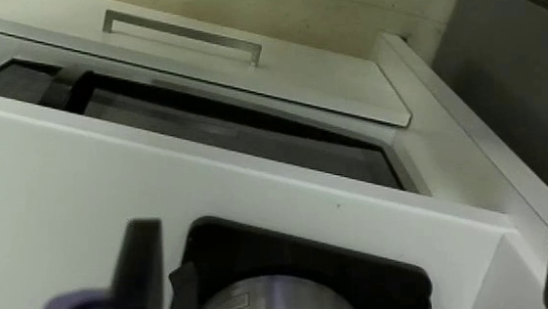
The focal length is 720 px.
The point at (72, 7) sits 120 centimeters from the camera.
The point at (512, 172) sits 70 centimeters from the camera.
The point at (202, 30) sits 112 centimeters from the camera.
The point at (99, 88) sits 93 centimeters from the camera.
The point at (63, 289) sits 63 centimeters from the camera.
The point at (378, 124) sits 104 centimeters from the camera.
